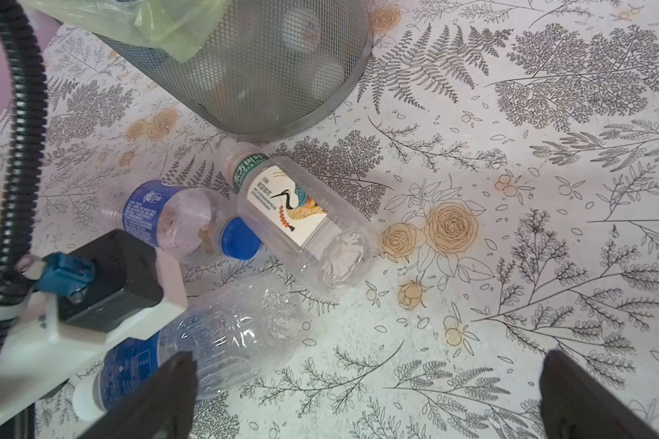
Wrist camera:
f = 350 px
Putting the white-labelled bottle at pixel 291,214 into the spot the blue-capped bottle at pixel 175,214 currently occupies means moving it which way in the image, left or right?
left
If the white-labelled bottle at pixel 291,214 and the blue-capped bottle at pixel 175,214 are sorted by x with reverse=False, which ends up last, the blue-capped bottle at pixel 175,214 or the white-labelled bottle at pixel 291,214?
the white-labelled bottle
